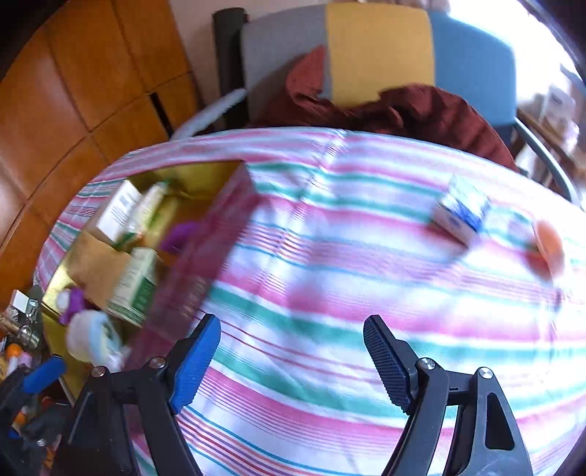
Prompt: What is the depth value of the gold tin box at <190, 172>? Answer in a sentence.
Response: Measured from the camera, the gold tin box at <190, 172> is 249 mm away.

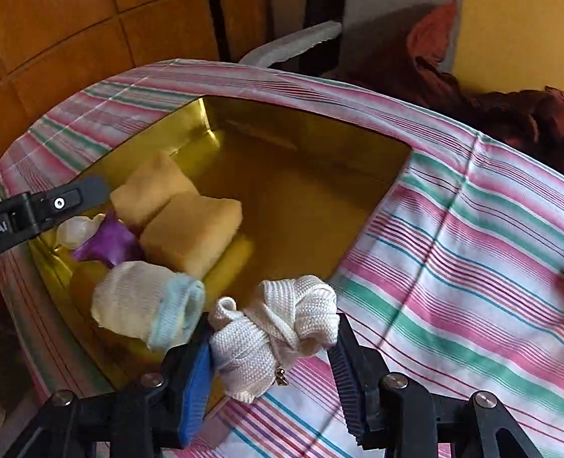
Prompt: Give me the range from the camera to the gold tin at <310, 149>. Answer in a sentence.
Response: From the lens, the gold tin at <310, 149> is about 323 mm away.

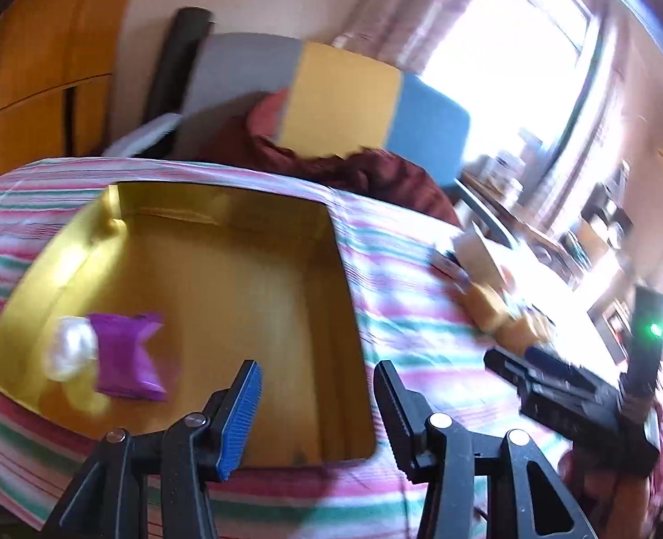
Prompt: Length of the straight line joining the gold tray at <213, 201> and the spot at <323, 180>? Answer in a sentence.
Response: Between the gold tray at <213, 201> and the spot at <323, 180>, the distance is 477 mm.

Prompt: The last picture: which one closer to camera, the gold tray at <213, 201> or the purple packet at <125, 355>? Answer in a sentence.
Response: Of the gold tray at <213, 201> and the purple packet at <125, 355>, nearest the camera position is the purple packet.

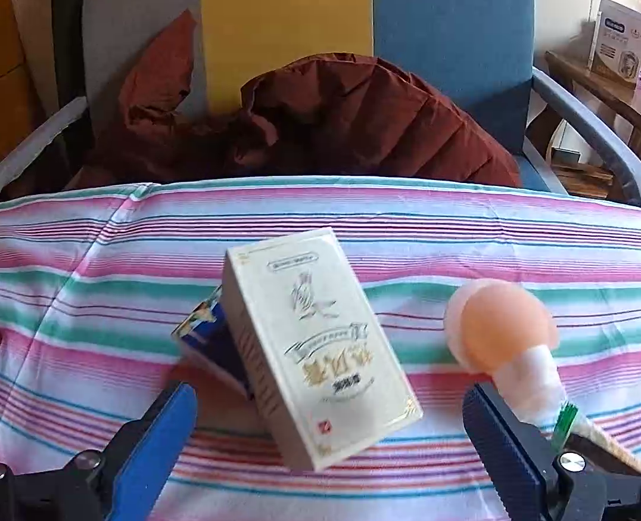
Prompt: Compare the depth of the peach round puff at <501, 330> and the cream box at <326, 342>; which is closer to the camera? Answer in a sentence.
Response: In this photo, of the peach round puff at <501, 330> and the cream box at <326, 342>, the one closer to the camera is the cream box.

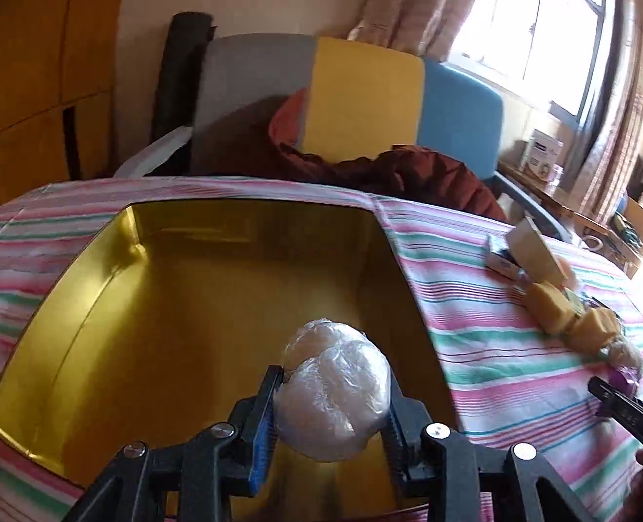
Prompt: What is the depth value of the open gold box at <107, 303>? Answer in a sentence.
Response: The open gold box at <107, 303> sits 225 mm from the camera.

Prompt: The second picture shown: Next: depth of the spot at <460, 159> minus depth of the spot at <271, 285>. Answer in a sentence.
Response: How much farther the spot at <460, 159> is than the spot at <271, 285> from the camera: 202 mm.

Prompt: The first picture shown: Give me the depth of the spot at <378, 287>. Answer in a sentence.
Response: The z-distance from the camera to the spot at <378, 287> is 164 mm.

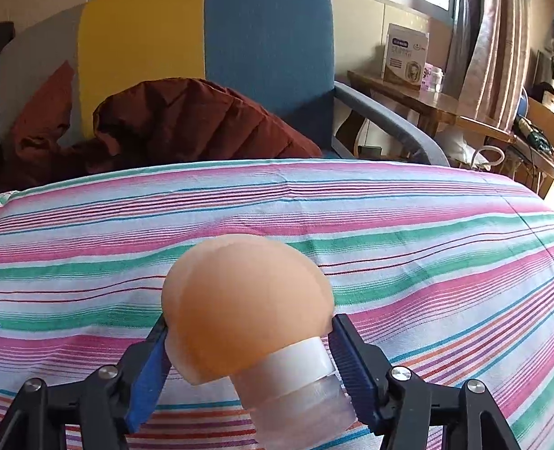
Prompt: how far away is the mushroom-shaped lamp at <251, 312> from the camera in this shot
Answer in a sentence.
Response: The depth of the mushroom-shaped lamp at <251, 312> is 89 mm.

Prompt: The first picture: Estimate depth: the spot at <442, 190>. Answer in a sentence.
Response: Measured from the camera, the spot at <442, 190> is 216 mm away.

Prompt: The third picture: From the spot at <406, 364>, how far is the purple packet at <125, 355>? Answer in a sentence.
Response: The Euclidean distance from the spot at <406, 364> to the purple packet at <125, 355> measures 229 mm.

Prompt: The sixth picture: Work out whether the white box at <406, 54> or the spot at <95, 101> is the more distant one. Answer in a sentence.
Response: Of the white box at <406, 54> and the spot at <95, 101>, the camera is farther from the white box at <406, 54>.

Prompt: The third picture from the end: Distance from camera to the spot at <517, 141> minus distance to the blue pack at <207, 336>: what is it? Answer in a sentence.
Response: Seen from the camera, the spot at <517, 141> lies further off than the blue pack at <207, 336> by about 577 mm.

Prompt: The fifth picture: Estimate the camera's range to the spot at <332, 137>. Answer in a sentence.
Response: Measured from the camera, the spot at <332, 137> is 932 mm away.

